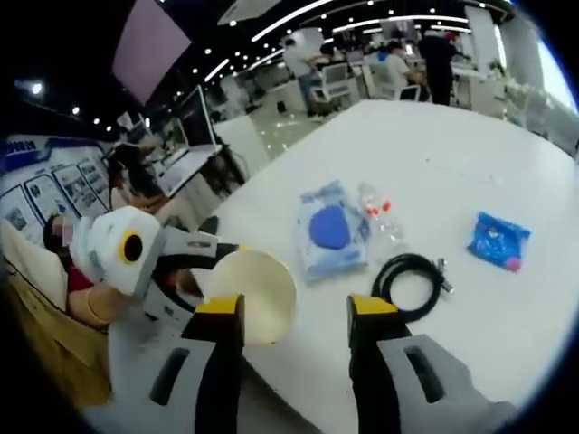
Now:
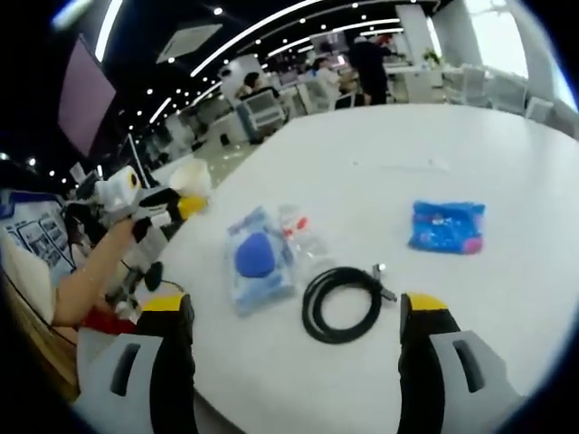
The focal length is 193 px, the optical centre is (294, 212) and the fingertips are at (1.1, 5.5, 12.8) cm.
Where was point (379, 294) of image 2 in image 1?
[440, 285]
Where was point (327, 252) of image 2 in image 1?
[402, 237]
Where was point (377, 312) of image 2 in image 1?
[435, 300]
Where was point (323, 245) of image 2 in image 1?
[401, 230]
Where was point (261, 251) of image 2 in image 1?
[336, 224]
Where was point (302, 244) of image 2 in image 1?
[386, 226]
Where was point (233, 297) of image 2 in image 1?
[305, 263]
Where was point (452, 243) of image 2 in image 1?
[500, 257]
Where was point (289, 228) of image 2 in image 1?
[375, 208]
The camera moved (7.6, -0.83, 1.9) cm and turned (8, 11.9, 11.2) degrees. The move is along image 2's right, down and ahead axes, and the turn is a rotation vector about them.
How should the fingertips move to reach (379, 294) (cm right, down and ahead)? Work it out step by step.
Same point in image 1: (440, 285)
Lens distortion: too large to triangulate
Estimated depth ≈ 20.8 cm
Right of the camera ≈ 10.6 cm
Down from the camera ≈ 10.2 cm
From the fingertips = (right, down, depth) − fingertips = (10.6, 10.2, 20.8) − (1.1, 5.5, 12.8) = (9.5, 4.7, 8.0) cm
Would the fingertips close on that exact spot? no
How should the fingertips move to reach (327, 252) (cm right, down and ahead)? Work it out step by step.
Same point in image 1: (402, 237)
Lens distortion: too large to triangulate
Estimated depth ≈ 26.3 cm
Right of the camera ≈ 4.6 cm
Down from the camera ≈ 5.6 cm
From the fingertips = (right, down, depth) − fingertips = (4.6, 5.6, 26.3) − (1.1, 5.5, 12.8) = (3.5, 0.1, 13.5) cm
Would the fingertips close on that exact spot? no
